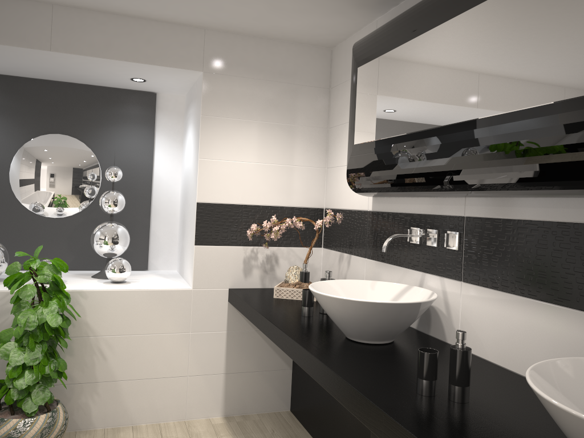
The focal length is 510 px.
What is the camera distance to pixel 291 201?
3467 millimetres

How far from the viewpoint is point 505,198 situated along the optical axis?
1.93m

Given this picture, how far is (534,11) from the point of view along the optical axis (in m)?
1.49

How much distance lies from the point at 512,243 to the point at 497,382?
1.65 ft

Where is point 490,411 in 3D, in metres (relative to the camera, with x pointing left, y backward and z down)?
(-0.58, -1.47, 0.61)

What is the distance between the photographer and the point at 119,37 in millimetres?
3083

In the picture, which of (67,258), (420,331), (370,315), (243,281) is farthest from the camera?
(67,258)

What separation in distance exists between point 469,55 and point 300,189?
1.86m

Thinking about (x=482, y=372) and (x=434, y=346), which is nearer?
(x=482, y=372)

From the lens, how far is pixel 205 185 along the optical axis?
327cm

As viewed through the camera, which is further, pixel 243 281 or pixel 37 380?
pixel 243 281

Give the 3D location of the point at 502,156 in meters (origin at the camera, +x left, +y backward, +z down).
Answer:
(-0.68, -1.63, -0.15)

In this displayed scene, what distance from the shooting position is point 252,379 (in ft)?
11.1

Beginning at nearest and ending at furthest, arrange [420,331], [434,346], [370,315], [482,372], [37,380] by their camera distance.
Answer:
1. [482,372]
2. [370,315]
3. [434,346]
4. [420,331]
5. [37,380]

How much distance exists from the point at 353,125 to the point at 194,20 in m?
1.28

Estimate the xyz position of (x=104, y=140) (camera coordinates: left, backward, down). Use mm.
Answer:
(1422, -3826, -468)

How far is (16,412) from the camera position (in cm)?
263

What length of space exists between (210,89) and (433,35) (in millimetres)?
1695

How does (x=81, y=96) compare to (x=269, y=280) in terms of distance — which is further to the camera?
(x=81, y=96)

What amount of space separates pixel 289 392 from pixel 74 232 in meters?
1.96

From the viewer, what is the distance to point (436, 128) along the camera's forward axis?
1.93 meters

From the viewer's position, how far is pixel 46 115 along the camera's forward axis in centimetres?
369

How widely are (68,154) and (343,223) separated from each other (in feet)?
6.84
